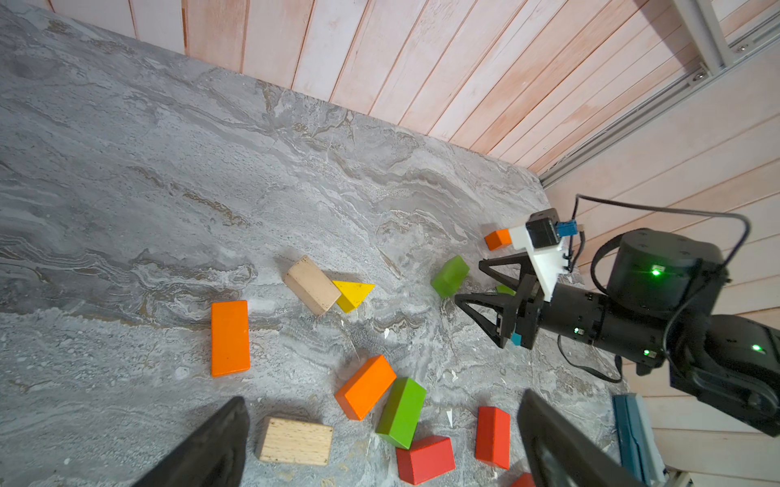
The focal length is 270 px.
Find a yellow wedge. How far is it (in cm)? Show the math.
Position in the image: (352, 294)
Opposite edges: (351, 311), (354, 282)
Apparent size = √((354 - 351)² + (311 - 282)²) = 29 px
Physical size ≈ 3.2 cm
Distance = focal length × physical size / apparent size = 270 × 3.2 / 29 = 29.8 cm
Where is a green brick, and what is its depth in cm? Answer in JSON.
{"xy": [450, 275], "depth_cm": 40.3}
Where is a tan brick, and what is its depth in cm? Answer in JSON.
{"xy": [312, 284], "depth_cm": 29.6}
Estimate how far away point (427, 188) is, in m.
0.504
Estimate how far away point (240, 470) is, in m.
0.088
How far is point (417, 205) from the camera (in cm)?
47.1
